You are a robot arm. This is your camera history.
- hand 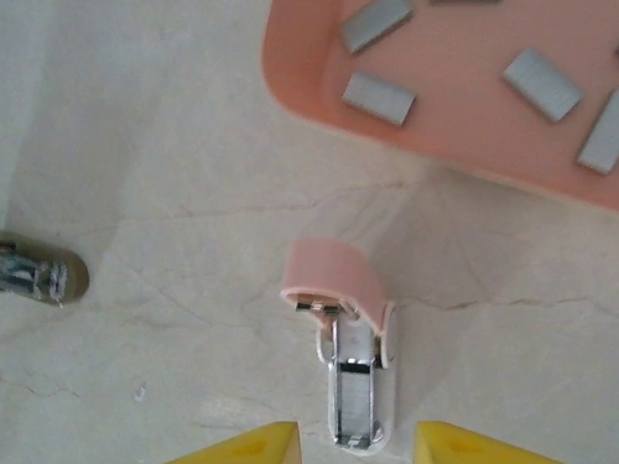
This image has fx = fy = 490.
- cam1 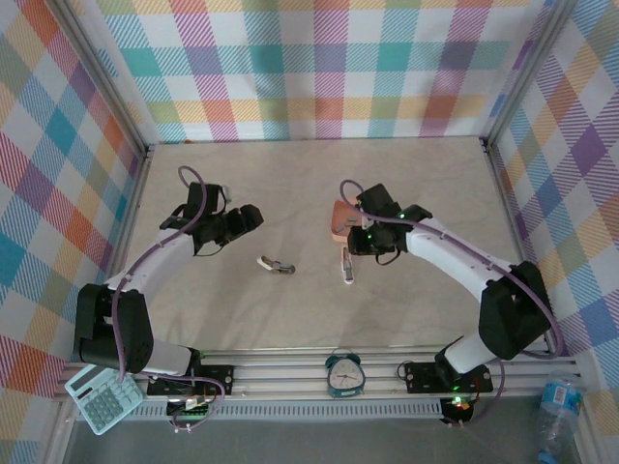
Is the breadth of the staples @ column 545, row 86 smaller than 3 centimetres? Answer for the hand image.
yes
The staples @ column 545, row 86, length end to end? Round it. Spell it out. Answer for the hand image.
three centimetres
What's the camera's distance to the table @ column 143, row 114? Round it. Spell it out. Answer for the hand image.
twenty-two centimetres
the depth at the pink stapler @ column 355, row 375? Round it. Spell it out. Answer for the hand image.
nineteen centimetres
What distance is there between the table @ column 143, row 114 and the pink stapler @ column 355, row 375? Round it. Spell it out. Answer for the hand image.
fifteen centimetres
